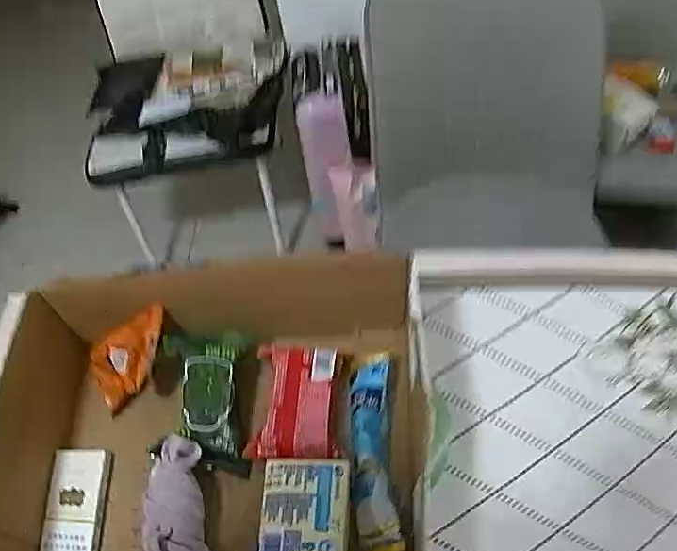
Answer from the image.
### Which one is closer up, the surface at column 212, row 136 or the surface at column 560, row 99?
the surface at column 560, row 99

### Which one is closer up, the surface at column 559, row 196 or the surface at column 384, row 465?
the surface at column 384, row 465

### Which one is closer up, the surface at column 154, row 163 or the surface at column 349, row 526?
the surface at column 349, row 526

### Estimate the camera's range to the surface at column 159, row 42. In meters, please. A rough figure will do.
1.42 m

